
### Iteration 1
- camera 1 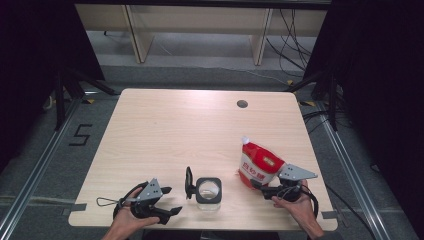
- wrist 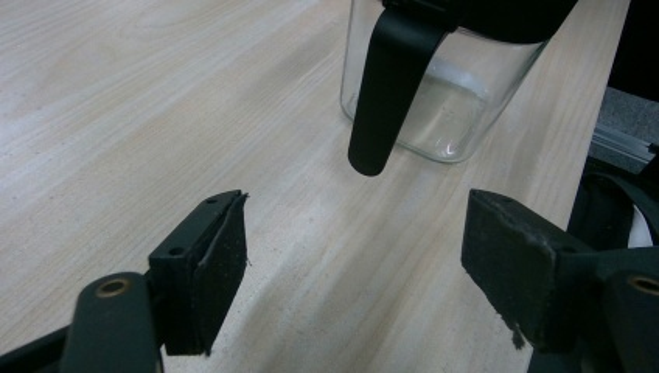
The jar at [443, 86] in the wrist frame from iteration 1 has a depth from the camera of 131 millimeters.
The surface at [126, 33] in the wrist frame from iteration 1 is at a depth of 205 millimeters.

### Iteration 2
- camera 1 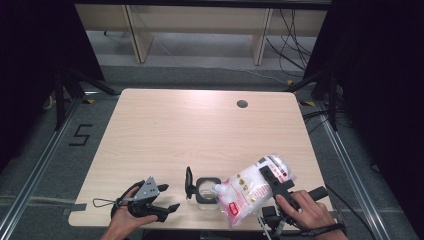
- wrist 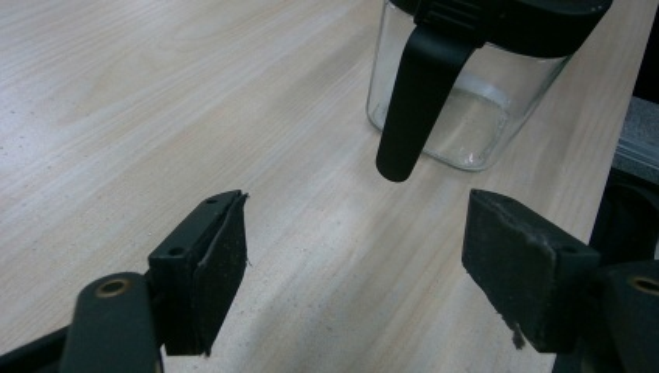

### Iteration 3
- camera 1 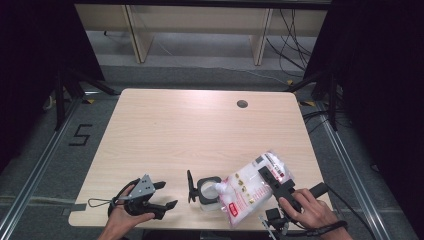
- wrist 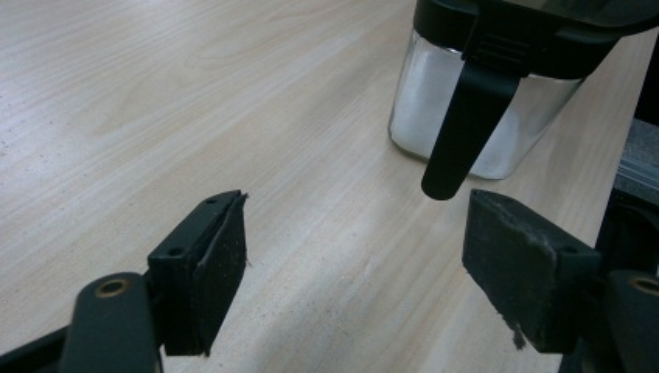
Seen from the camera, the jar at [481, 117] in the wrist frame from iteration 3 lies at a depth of 117 millimeters.
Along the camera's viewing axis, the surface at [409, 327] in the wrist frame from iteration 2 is 128 millimeters out.
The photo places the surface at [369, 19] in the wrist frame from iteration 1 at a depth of 128 millimeters.
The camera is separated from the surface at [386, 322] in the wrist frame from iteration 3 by 138 millimeters.
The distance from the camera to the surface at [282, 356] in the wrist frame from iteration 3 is 129 millimeters.
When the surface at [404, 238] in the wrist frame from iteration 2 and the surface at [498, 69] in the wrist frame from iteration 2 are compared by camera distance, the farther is the surface at [404, 238] in the wrist frame from iteration 2.
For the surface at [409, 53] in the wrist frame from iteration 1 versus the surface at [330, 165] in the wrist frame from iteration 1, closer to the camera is the surface at [409, 53] in the wrist frame from iteration 1.
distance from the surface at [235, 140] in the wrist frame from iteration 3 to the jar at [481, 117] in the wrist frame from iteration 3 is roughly 131 millimeters
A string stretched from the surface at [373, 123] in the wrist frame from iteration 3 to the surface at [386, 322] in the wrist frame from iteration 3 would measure 117 millimeters.
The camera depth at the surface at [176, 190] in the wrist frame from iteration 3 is 171 millimeters.
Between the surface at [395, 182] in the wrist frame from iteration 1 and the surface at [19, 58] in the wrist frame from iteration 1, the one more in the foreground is the surface at [395, 182] in the wrist frame from iteration 1.
